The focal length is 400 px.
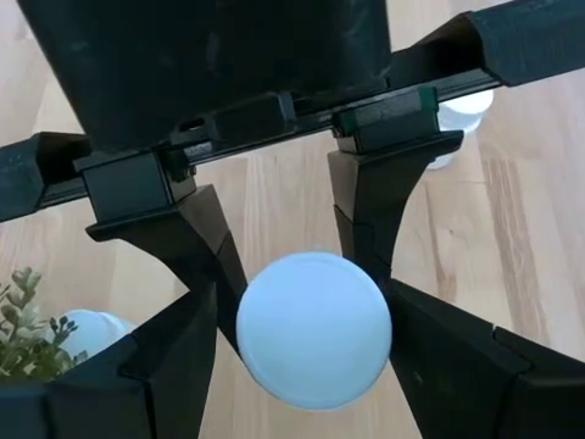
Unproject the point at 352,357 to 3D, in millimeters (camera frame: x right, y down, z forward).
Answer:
(13, 31, 89)

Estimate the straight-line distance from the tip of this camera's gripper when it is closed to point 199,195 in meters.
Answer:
0.048

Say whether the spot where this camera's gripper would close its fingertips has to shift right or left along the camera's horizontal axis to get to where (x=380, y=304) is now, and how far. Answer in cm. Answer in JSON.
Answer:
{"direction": "right", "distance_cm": 2.0}

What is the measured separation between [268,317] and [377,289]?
0.026 meters

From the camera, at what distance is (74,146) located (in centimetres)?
11.5

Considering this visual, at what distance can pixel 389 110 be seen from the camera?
113 millimetres

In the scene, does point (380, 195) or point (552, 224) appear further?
point (552, 224)

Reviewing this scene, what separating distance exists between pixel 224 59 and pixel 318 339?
0.064 meters

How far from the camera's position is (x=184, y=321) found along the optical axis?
78 mm

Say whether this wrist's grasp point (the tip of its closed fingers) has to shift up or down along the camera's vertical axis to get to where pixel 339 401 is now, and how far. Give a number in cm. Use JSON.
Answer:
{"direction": "down", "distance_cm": 2.0}

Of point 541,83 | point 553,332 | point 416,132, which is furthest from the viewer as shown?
point 541,83

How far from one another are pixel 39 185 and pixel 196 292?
0.171 ft

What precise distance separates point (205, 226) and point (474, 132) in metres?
0.288

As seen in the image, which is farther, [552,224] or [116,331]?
[552,224]

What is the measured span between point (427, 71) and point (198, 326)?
0.310ft

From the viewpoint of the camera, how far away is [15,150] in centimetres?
10.1

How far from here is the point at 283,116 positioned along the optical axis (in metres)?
0.098

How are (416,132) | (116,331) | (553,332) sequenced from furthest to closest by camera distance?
(553,332) > (116,331) > (416,132)

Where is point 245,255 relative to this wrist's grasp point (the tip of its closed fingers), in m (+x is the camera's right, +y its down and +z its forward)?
(-0.036, 0.006, 0.181)

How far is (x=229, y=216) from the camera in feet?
0.990

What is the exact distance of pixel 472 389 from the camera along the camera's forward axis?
0.226 feet

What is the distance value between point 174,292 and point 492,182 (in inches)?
10.15

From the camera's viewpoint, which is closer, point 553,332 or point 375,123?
point 375,123

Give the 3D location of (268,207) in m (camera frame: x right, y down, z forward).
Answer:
(-0.019, -0.009, 0.306)

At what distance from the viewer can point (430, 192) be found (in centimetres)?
31.6

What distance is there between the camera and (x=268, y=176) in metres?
0.316

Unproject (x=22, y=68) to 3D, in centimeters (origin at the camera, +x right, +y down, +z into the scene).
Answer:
(-25.2, -14.1, 34.6)
